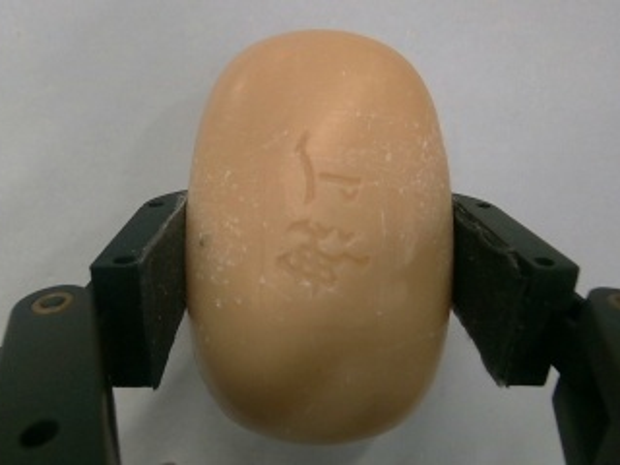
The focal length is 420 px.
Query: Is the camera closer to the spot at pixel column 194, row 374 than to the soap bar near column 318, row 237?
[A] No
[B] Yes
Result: [A] No
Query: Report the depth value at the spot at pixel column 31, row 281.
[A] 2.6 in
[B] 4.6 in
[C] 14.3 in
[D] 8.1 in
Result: [B] 4.6 in
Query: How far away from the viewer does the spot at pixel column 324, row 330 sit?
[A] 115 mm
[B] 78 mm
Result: [B] 78 mm
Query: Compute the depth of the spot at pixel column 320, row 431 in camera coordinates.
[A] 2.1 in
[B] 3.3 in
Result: [B] 3.3 in
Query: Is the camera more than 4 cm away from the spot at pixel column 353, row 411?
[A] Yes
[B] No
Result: [A] Yes
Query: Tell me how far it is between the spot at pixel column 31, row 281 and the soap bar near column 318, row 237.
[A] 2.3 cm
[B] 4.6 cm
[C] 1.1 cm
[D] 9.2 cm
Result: [D] 9.2 cm
